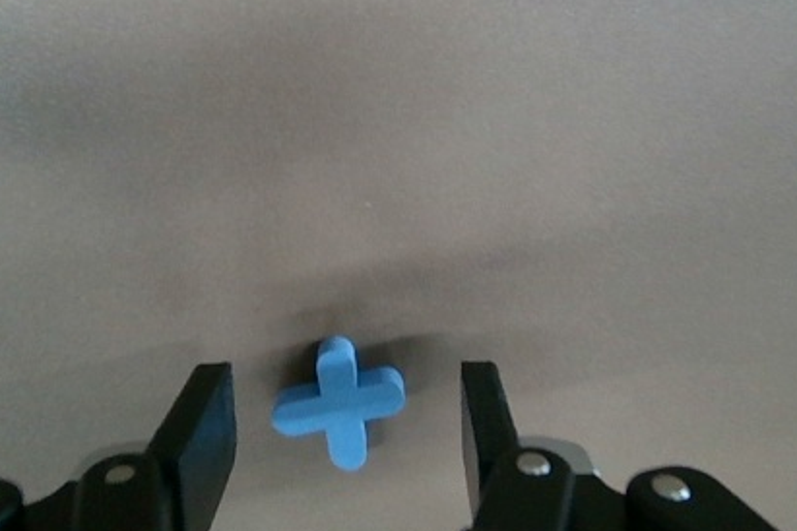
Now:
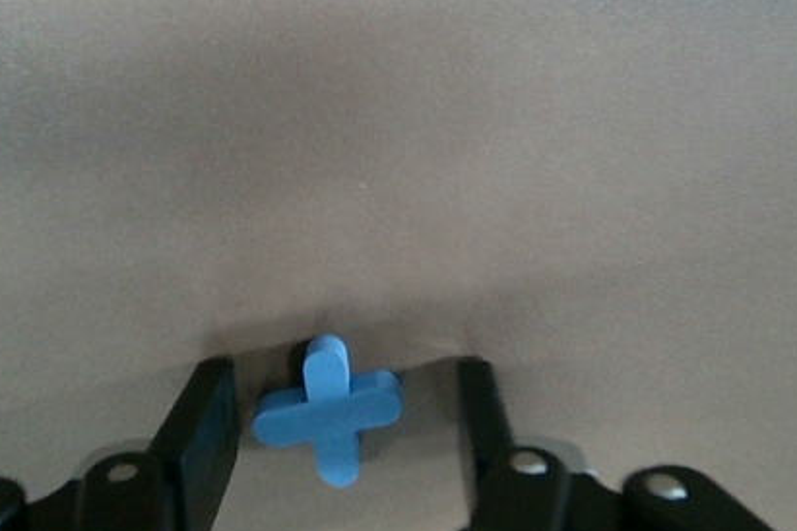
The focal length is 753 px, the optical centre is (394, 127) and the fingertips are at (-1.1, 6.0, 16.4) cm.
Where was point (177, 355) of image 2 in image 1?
[181, 331]
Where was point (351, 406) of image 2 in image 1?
[360, 399]
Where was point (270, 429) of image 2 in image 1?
[285, 420]
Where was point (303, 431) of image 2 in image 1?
[316, 421]
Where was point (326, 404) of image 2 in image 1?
[337, 397]
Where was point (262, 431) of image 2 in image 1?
[278, 421]
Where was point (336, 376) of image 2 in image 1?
[345, 373]
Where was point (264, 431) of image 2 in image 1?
[279, 421]
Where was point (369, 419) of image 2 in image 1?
[376, 410]
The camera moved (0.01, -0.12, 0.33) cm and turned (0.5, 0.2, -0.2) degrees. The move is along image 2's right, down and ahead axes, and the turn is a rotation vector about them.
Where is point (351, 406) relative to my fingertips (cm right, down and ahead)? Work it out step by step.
In image 1: (360, 399)
Lens distortion: small
Corrected for the turn = (360, 399) rotated by (-0.5, -0.2, 0.2) degrees = (356, 406)
Shift in x = 356 - 351 = 5 px, too small to triangulate
Estimated depth ~ 14.9 cm
Right of the camera = (x - centre x) * depth / focal length = (351 - 394) * 14.9 / 753 = -0.9 cm
Down from the camera = (y - centre y) * depth / focal length = (406 - 127) * 14.9 / 753 = 5.5 cm
Offset = (right, down, depth) - fingertips = (-0.9, 5.5, 14.9) - (-1.1, 6.0, 16.4) = (0.2, -0.5, -1.5) cm
Between the fingers? yes
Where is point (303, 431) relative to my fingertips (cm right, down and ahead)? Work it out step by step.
In image 1: (316, 421)
Lens distortion: small
Corrected for the turn = (316, 421) rotated by (-0.5, -0.2, 0.2) degrees = (312, 428)
Shift in x = 312 - 303 = 9 px, too small to triangulate
Estimated depth ~ 14.9 cm
Right of the camera = (x - centre x) * depth / focal length = (303 - 394) * 14.9 / 753 = -1.8 cm
Down from the camera = (y - centre y) * depth / focal length = (431 - 127) * 14.9 / 753 = 6.0 cm
Offset = (right, down, depth) - fingertips = (-1.8, 6.0, 14.9) - (-1.1, 6.0, 16.4) = (-0.7, 0.0, -1.5) cm
Between the fingers? yes
